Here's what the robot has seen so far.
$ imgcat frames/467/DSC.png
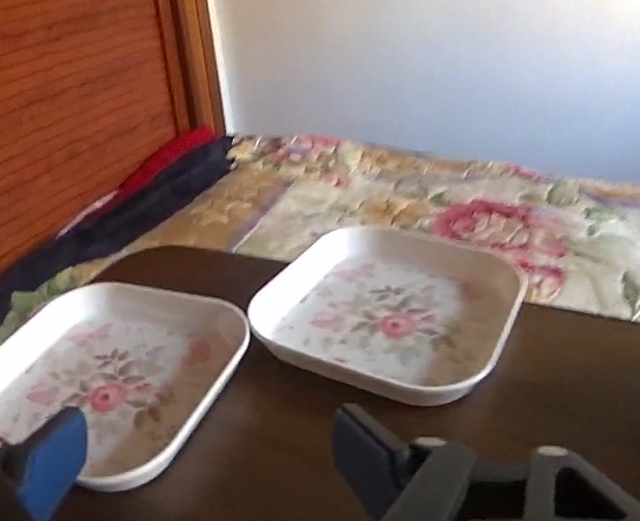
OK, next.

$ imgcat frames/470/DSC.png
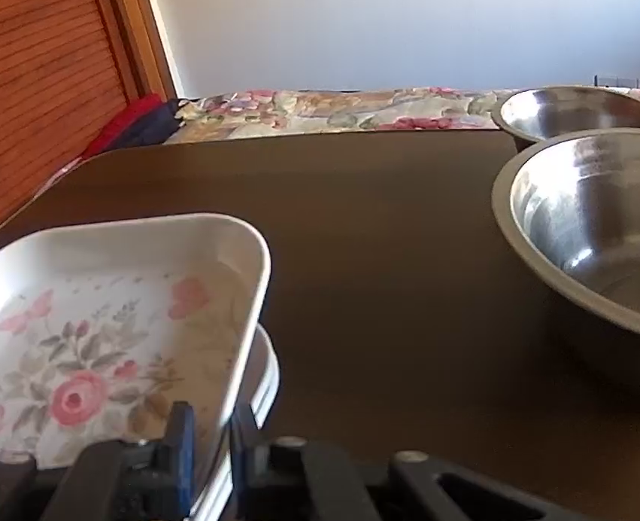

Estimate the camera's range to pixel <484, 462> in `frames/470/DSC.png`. Its depth is about 19.6 cm.
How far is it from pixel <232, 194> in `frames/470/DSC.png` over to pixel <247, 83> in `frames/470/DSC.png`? Looks like 207.0 cm.
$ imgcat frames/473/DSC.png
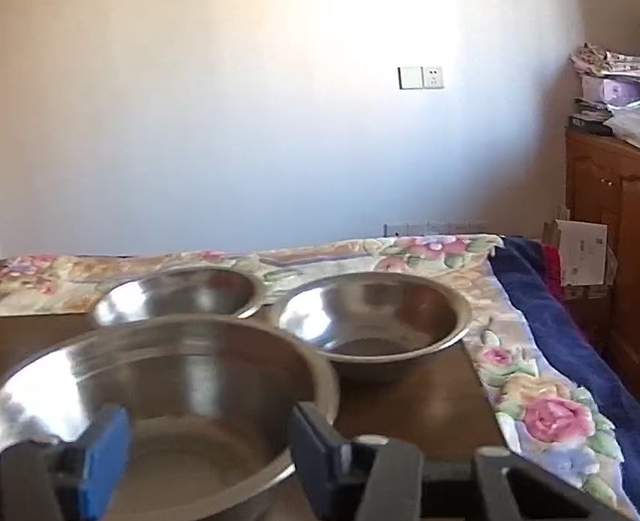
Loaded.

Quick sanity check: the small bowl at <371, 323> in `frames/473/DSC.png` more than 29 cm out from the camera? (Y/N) Y
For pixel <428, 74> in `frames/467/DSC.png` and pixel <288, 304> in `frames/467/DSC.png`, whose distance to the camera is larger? It's pixel <428, 74> in `frames/467/DSC.png`.
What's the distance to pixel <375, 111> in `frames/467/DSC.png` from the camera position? Pixel <375, 111> in `frames/467/DSC.png` sits about 211.5 cm away.
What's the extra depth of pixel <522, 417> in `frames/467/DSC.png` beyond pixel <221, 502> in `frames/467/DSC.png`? Roughly 3.8 cm farther from the camera.
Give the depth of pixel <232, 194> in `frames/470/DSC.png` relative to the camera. It's roughly 42.7 cm from the lens.
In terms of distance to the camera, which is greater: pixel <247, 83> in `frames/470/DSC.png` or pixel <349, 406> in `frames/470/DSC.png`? Pixel <247, 83> in `frames/470/DSC.png` lies farther out.
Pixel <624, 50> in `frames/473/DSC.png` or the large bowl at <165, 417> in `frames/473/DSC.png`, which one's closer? The large bowl at <165, 417> in `frames/473/DSC.png` sits closer.
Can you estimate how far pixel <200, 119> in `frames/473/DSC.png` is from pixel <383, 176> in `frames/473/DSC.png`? About 74.8 cm.
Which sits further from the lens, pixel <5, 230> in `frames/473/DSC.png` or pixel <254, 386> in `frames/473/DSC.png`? Pixel <5, 230> in `frames/473/DSC.png`, I'd say.
